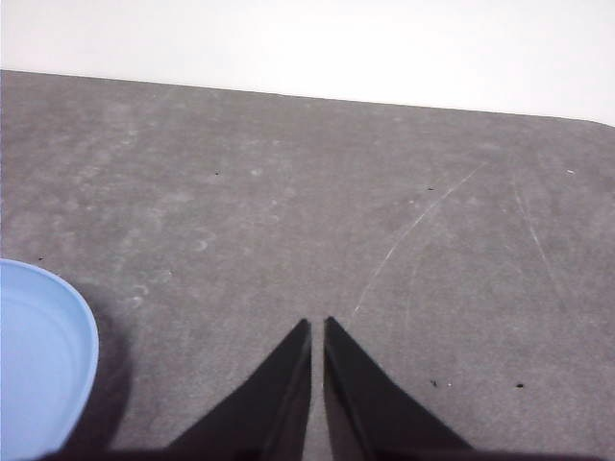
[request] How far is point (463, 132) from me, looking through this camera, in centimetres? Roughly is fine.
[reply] Somewhere near 62 centimetres.
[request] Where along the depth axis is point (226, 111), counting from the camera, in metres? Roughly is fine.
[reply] Roughly 0.60 metres from the viewpoint.
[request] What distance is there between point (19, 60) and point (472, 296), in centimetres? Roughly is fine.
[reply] I'd say 73 centimetres.
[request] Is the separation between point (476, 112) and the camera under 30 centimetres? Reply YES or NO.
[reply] NO
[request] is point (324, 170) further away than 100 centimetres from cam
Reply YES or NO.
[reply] NO
